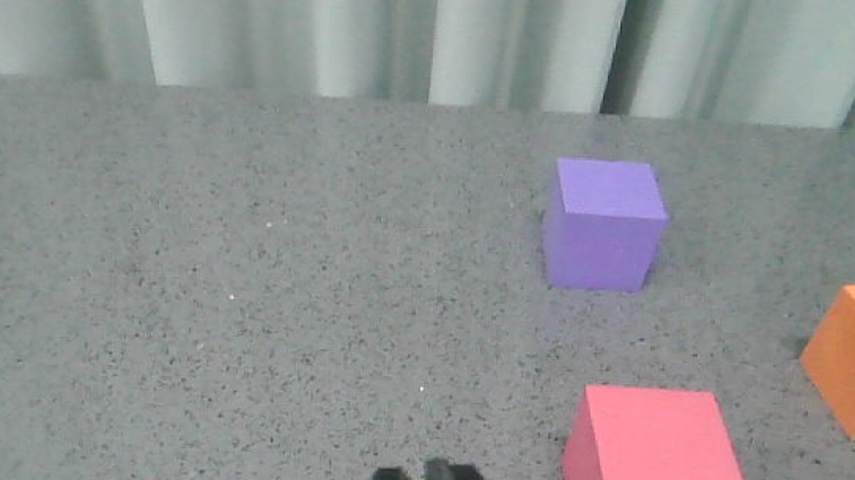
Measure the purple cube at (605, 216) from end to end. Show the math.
Actual span ≈ 7.7 cm
Edges: (601, 287), (609, 163)
Span in the image = sqrt((609 - 601)^2 + (287 - 163)^2) = 124 px
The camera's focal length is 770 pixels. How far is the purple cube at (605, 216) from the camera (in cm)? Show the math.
Distance = focal length * actual span / span in the image = 770 * 7.7 / 124 = 47.8 cm
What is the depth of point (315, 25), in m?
0.610
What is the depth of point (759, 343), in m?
0.472
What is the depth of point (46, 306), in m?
0.453
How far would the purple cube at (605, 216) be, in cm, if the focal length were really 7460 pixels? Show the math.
Distance = focal length * actual span / span in the image = 7460 * 7.7 / 124 = 463.2 cm
